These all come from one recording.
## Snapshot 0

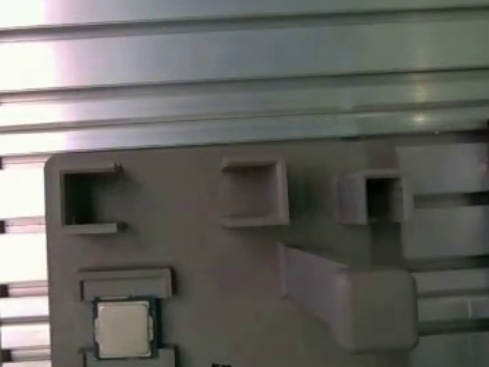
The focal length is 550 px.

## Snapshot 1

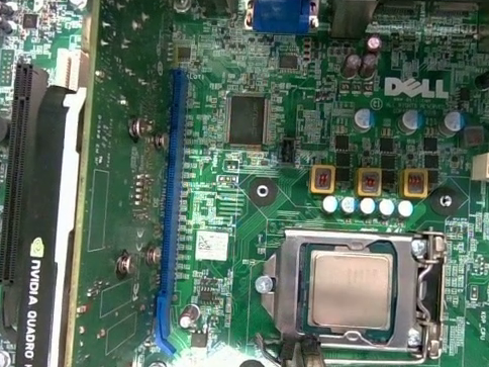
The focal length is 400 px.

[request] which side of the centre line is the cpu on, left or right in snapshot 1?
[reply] Right
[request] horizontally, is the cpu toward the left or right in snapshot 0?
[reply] Left
